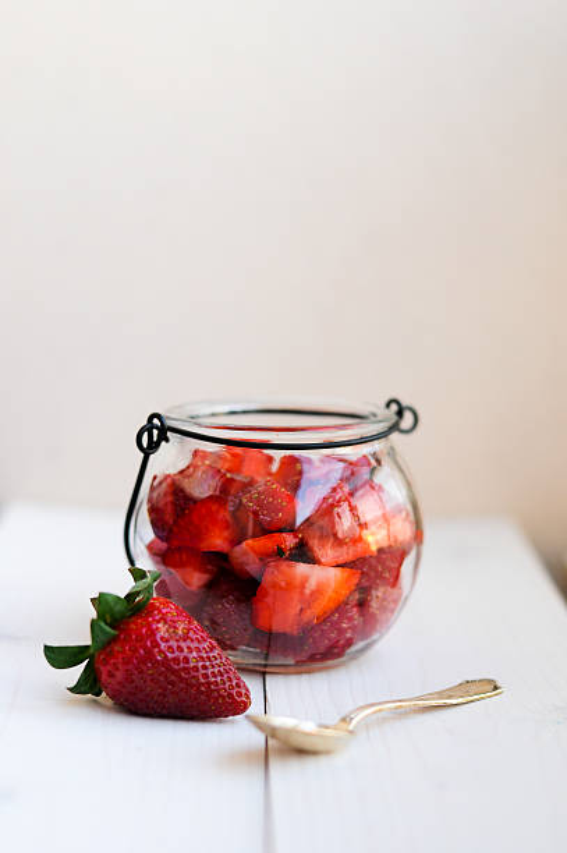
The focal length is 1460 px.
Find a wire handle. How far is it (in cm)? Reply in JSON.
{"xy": [163, 428], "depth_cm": 45.5}
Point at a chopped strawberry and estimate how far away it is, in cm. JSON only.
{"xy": [300, 595], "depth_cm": 42.4}
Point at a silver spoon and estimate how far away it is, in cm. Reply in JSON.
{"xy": [350, 721], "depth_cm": 40.1}
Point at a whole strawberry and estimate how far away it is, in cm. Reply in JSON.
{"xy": [153, 658], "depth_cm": 39.4}
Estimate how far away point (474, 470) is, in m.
0.672
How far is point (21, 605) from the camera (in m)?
0.504
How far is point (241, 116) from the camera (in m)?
0.637
